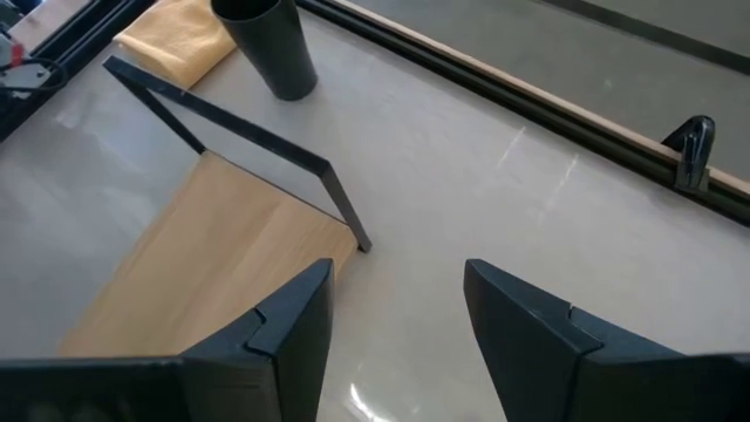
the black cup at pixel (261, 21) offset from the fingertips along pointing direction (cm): 29.0
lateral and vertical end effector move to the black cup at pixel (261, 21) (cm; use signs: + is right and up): [-11.3, 9.5]
